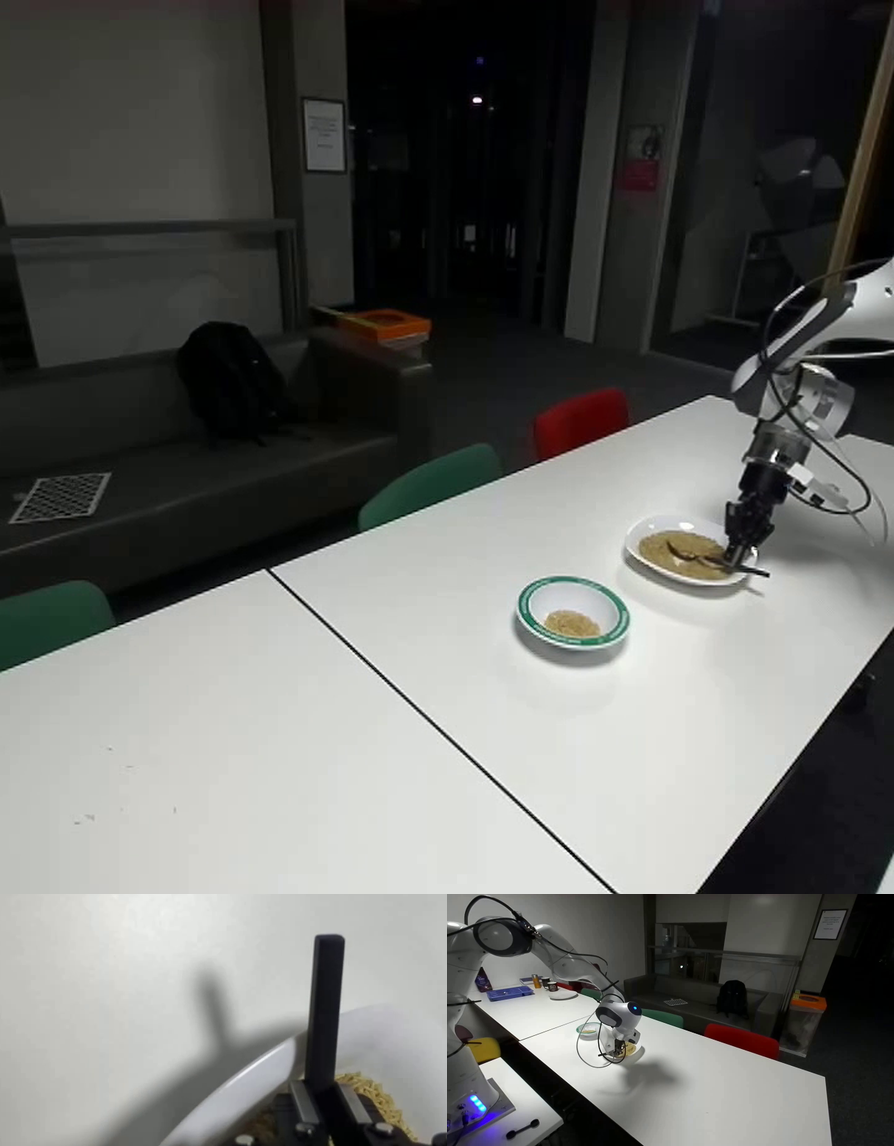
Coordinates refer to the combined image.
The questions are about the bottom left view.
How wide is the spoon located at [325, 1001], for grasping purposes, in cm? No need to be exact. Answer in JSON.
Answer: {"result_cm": 1}
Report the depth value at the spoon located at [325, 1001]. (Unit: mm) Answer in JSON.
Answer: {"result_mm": 155}
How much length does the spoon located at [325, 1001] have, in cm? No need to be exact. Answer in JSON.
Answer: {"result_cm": 6}
